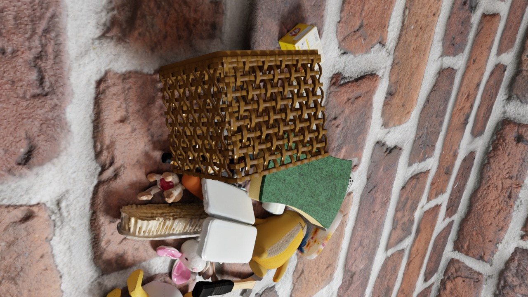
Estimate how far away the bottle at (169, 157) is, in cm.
86.2
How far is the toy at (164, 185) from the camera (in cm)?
83.4
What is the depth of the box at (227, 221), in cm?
88.0
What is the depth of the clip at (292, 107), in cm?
102.0
